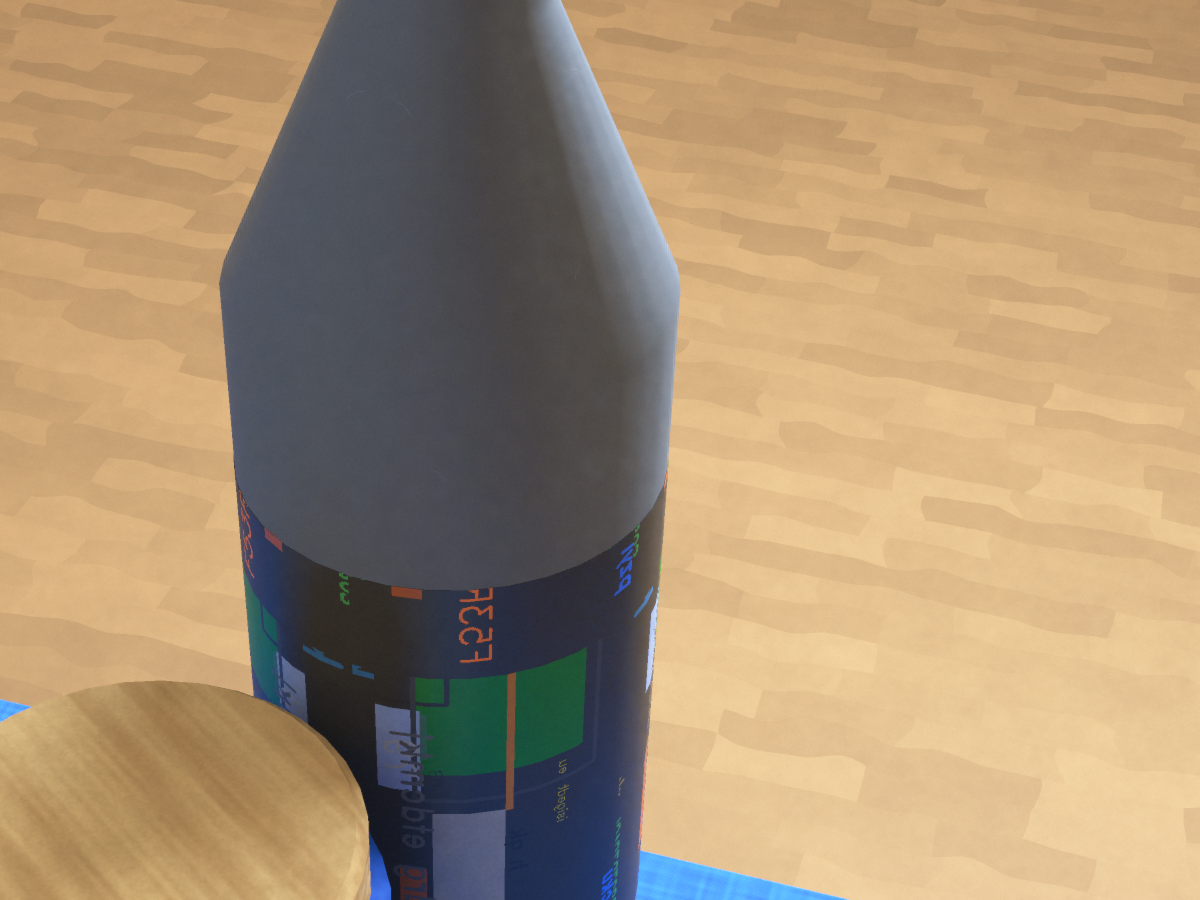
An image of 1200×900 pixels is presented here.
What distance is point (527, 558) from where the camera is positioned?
33.8 centimetres

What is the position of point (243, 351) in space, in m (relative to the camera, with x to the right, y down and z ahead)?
(-0.056, -0.016, 0.331)

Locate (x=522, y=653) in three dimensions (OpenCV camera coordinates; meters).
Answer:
(-0.013, 0.034, 0.350)

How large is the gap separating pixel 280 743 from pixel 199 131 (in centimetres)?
208.8

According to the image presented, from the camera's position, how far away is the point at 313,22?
2591 millimetres

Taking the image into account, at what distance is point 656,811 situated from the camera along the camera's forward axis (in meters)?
1.564

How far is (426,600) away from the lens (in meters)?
0.340

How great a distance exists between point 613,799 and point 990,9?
2441 millimetres

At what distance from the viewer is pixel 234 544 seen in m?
1.790

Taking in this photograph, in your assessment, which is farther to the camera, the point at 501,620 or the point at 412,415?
the point at 501,620

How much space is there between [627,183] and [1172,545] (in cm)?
159.2

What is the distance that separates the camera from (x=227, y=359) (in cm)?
34.3

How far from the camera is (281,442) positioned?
0.333 meters

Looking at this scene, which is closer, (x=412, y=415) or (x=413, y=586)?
(x=412, y=415)

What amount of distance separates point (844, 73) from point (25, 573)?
1238 millimetres

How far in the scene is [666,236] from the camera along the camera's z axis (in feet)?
7.280

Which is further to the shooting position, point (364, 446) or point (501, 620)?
point (501, 620)

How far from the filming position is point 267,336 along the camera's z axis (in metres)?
0.325

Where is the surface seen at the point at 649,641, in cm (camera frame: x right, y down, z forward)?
(0.9, 3.5, 38.1)

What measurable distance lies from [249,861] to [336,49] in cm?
12.7

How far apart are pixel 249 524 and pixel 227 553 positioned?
1.450m
